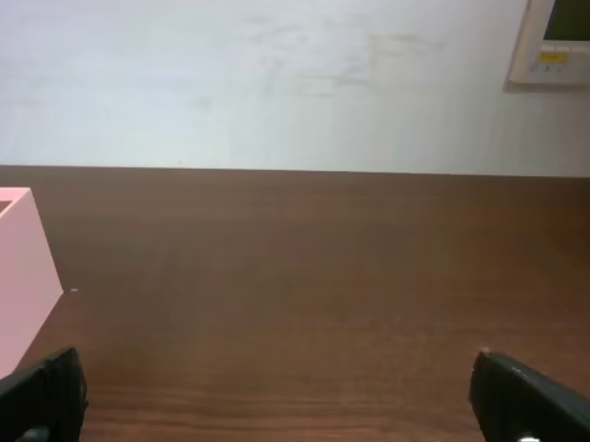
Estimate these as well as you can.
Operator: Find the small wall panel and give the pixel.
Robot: <581, 36>
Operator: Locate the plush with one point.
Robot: No plush in view, so I can't say.
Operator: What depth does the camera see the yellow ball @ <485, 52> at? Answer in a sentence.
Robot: I can't answer that: there isn't a yellow ball in the photo.
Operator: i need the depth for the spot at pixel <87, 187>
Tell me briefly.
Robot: 54.3 cm, roughly.
